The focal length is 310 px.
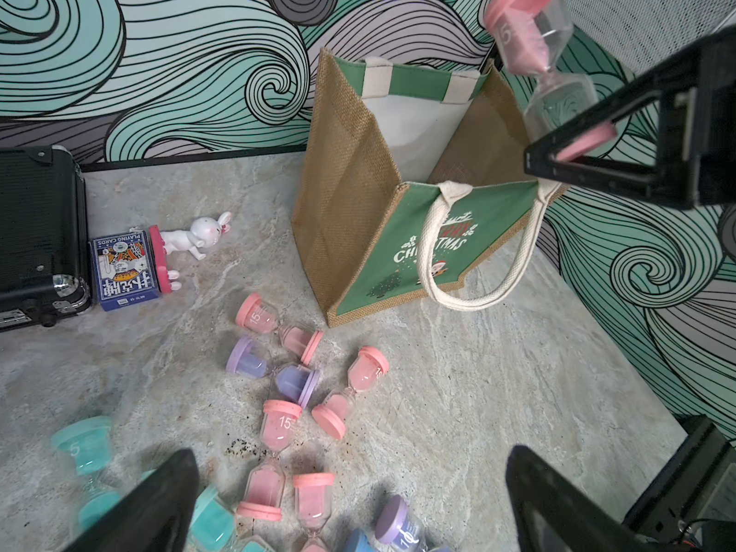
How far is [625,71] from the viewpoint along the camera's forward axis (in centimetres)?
54.6

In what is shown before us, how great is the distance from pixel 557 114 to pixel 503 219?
0.191 meters

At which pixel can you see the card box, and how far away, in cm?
[123, 267], 35.9 cm

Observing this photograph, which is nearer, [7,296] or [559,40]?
[559,40]

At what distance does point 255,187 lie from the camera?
1.678 ft

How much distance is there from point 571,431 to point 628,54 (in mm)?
527

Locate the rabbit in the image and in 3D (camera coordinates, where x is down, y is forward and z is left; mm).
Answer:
(198, 233), at (-52, 396, 224)

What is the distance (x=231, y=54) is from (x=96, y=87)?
18.5 centimetres

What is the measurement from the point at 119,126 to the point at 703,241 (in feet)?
3.024

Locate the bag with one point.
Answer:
[345, 206]

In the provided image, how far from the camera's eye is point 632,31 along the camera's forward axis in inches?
18.82

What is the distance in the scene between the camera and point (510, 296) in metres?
0.573

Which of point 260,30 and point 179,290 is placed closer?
point 179,290

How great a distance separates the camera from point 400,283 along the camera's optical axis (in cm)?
44.9

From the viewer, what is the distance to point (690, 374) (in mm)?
575

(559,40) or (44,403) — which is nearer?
(559,40)

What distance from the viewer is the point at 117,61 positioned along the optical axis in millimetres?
392

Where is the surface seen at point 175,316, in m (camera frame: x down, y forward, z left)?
(0.047, 0.369, 0.239)

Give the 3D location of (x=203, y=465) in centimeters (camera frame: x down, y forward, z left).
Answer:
(18.3, 30.7, 17.0)

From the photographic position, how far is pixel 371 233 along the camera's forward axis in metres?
0.296
